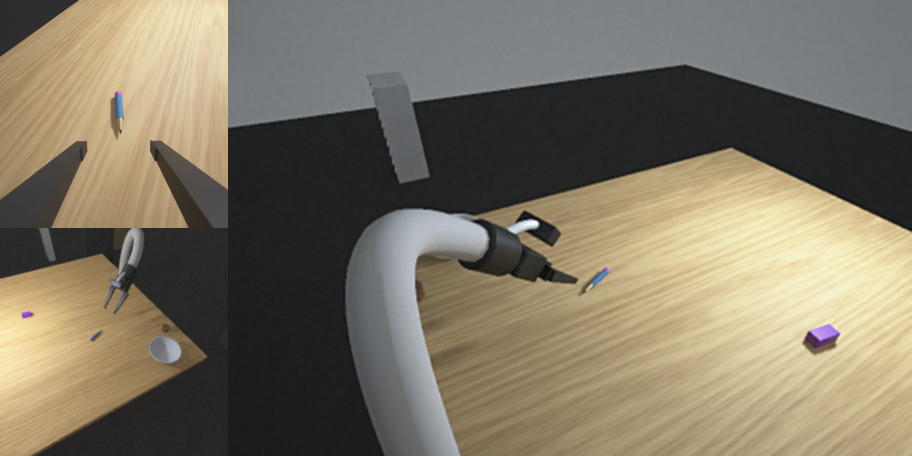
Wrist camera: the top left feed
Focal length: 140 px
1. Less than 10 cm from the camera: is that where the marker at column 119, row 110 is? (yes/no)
no
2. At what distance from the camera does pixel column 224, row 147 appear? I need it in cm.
22.6 cm
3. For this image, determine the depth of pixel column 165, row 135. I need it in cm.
24.2 cm
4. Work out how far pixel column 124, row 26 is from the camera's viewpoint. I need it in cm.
46.7 cm
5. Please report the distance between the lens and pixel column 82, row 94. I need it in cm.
30.3 cm
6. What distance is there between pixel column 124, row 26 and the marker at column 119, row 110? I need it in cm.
35.0 cm
